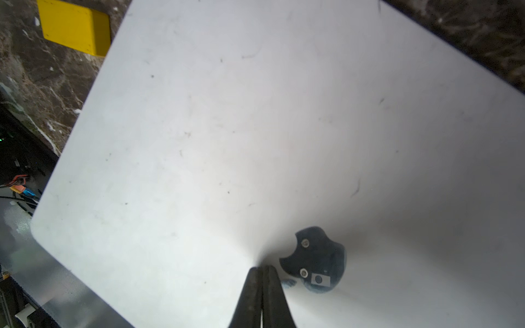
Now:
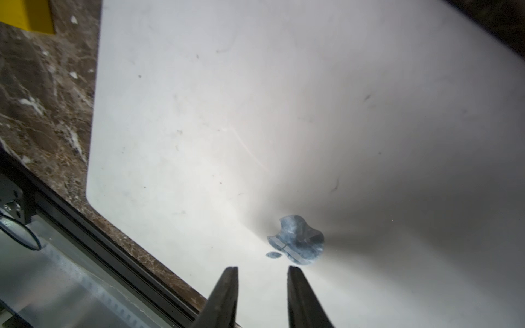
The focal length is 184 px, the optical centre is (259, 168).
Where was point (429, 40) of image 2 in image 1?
[417, 64]
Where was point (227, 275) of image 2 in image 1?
on the gripper
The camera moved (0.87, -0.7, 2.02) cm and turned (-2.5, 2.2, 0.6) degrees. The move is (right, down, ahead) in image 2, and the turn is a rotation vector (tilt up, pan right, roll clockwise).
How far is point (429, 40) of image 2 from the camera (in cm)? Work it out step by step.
In image 1: (417, 64)
Lens distortion: small, but non-square pixels can throw off triangulation
Depth ≈ 6.2 cm
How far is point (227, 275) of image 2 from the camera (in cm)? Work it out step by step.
In image 1: it moves with the camera, so can't triangulate
Depth ≈ 8.1 cm
